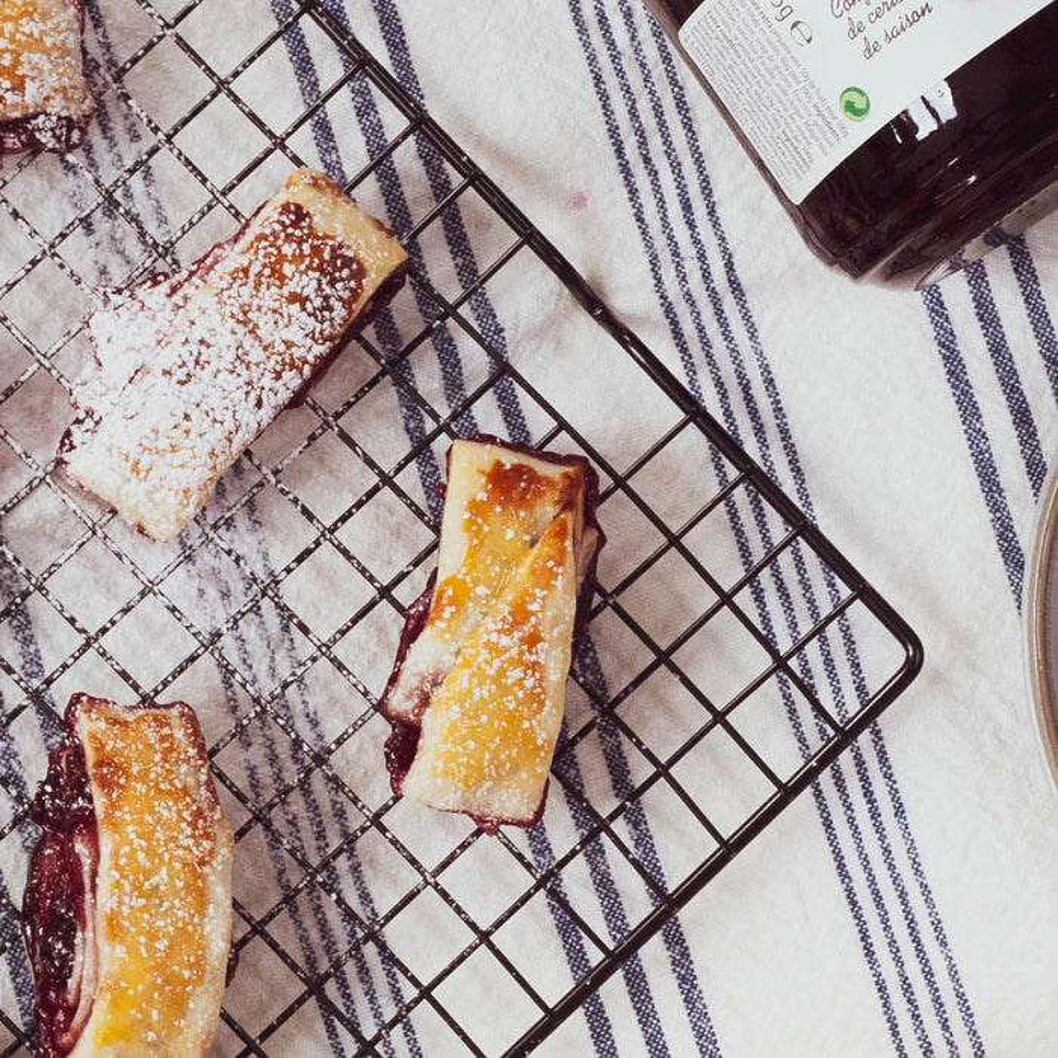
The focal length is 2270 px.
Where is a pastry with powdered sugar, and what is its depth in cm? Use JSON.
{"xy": [494, 634], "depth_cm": 53.9}
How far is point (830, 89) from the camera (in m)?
0.499
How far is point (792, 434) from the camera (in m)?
0.591
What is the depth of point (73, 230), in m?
0.574
